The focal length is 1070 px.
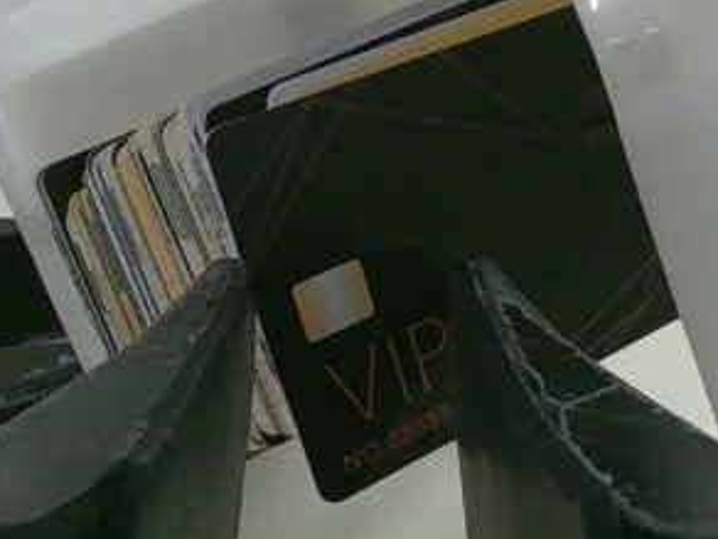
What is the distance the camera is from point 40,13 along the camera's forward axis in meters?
0.16

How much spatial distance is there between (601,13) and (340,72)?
43mm

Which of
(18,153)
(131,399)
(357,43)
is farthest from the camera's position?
(18,153)

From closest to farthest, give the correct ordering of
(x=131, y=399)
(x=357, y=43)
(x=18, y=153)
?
(x=131, y=399), (x=357, y=43), (x=18, y=153)

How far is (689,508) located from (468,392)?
0.185 feet

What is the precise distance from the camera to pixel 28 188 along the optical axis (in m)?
0.17

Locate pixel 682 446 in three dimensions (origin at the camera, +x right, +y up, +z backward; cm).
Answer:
(2.5, -1.3, -8.3)

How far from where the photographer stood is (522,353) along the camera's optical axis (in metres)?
0.11

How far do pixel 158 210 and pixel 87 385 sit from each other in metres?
0.06

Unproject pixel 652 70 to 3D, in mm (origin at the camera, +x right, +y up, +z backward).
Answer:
(32, 21, -112)

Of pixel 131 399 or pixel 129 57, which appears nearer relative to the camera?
pixel 131 399

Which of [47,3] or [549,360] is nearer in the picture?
[549,360]

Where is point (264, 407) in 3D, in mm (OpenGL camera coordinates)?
(-14, -20, -160)

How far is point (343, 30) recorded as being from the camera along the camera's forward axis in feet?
0.47

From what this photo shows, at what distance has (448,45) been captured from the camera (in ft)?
0.47

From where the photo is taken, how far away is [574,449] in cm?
8.3

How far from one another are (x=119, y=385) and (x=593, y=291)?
8.0 cm

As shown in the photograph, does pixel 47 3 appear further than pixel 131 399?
Yes

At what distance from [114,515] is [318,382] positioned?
0.09m

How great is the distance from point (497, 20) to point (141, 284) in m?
0.07

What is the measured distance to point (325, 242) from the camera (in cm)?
14.9

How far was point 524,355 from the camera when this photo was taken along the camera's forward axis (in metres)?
0.11

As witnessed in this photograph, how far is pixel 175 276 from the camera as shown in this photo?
0.538ft
